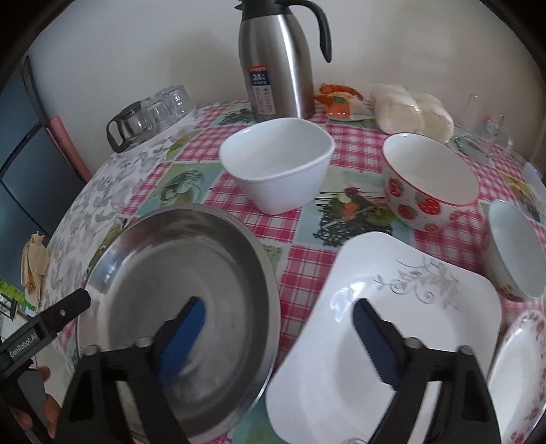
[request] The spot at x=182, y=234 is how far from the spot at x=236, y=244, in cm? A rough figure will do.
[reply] Roughly 8 cm in a straight line.
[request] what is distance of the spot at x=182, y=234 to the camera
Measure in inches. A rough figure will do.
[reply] It's 9 in away.
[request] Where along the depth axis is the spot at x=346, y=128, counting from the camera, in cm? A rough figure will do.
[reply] 30 cm, roughly.
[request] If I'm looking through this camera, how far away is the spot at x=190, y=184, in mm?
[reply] I'd estimate 278 mm.
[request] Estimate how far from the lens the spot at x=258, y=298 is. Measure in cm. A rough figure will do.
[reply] About 16 cm from the camera.
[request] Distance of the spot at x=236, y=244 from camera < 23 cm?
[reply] Yep
